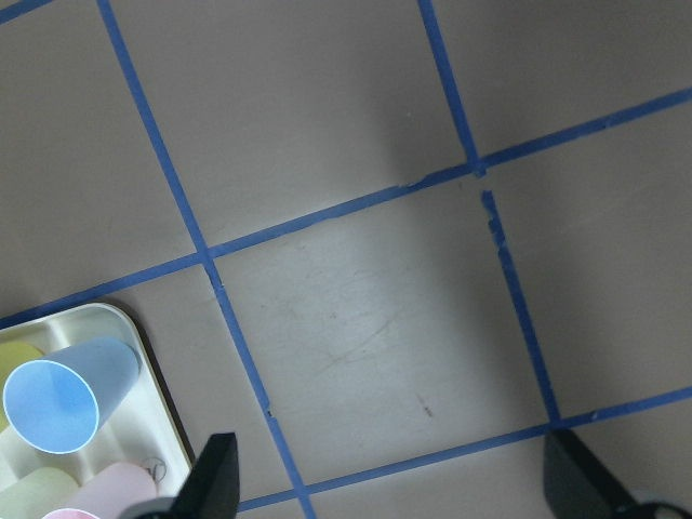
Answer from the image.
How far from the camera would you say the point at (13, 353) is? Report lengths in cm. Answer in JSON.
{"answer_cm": 44.3}
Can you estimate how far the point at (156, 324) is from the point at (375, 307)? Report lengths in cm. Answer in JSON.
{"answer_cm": 19.9}
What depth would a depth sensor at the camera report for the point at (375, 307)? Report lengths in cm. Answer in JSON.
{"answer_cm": 43.2}
